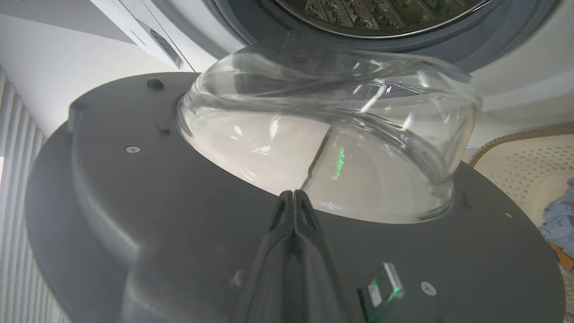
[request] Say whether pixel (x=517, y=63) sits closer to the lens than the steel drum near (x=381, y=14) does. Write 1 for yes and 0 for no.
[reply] 1
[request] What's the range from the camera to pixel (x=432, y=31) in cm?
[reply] 29.2cm.
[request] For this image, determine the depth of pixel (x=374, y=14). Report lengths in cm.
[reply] 34.3cm.
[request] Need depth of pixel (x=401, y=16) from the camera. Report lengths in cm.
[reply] 32.5cm.
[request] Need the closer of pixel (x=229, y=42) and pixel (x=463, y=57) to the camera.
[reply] Pixel (x=463, y=57).
